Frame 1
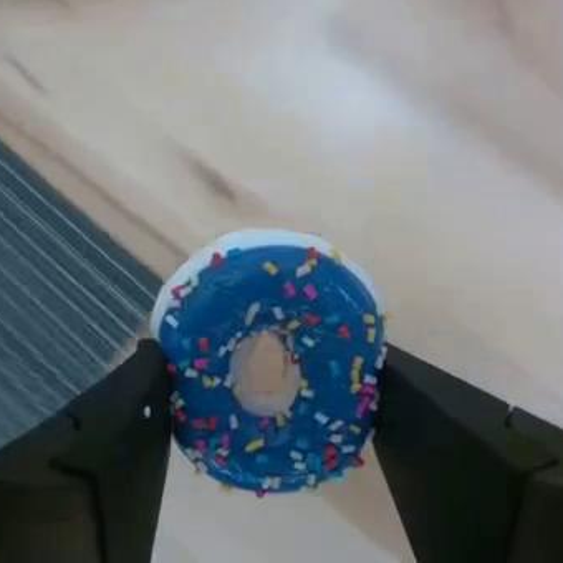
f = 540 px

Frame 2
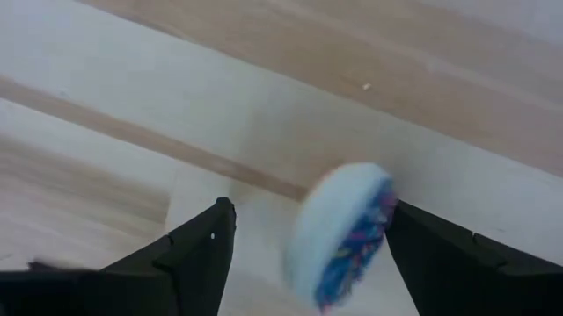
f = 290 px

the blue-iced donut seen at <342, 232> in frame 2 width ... 3 cm
